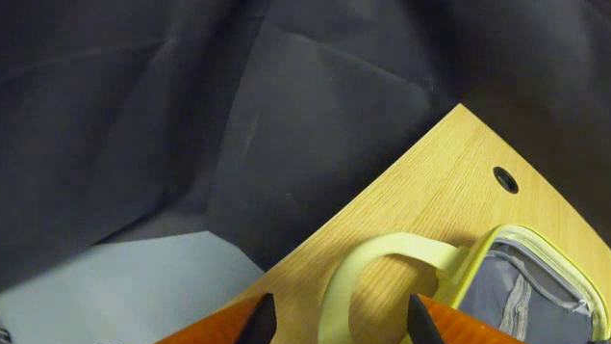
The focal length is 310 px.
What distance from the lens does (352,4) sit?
1.679 feet

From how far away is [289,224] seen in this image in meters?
0.871

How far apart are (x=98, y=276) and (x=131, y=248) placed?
0.185 m

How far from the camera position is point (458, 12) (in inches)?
16.59

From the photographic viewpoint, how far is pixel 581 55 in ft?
1.025

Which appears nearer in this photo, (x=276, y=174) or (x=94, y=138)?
(x=94, y=138)

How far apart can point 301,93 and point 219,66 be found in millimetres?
185

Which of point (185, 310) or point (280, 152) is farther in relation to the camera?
point (185, 310)

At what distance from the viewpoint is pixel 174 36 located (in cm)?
46.2

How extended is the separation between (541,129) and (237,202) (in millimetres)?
838

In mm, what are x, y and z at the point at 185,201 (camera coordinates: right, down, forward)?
(-394, 109, 947)

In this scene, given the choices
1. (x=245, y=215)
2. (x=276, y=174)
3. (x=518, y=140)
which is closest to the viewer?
(x=518, y=140)

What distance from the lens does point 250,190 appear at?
2.858 feet

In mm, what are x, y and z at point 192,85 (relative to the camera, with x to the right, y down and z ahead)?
(-238, -200, 587)

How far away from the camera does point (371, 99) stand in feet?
2.017

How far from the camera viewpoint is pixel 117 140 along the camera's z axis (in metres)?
0.566

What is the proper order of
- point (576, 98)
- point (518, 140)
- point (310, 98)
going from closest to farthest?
point (576, 98)
point (518, 140)
point (310, 98)

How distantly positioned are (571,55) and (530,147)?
22.6cm

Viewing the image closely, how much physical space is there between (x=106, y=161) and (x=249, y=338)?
2.129 feet

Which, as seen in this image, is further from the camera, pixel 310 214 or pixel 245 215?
pixel 245 215

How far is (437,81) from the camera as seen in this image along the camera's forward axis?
52.8 centimetres

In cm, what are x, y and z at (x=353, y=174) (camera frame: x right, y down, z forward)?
(10.5, 0.7, 67.0)

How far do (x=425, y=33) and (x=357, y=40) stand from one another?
13.8 cm
